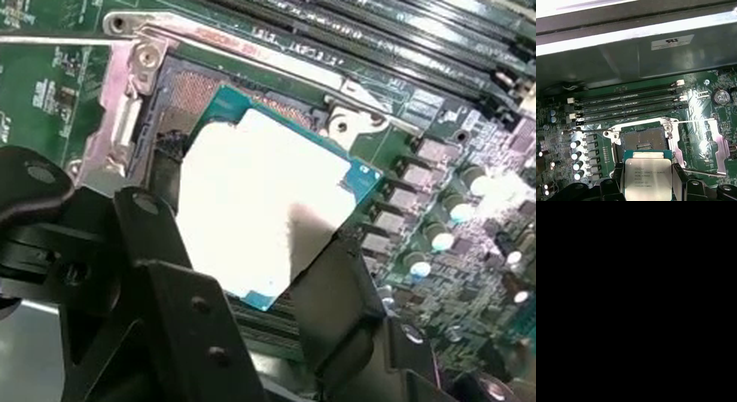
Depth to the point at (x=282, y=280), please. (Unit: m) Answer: 0.160
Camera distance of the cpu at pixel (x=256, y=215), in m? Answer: 0.147
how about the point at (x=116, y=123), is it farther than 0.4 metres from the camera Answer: no
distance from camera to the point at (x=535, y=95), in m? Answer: 0.197
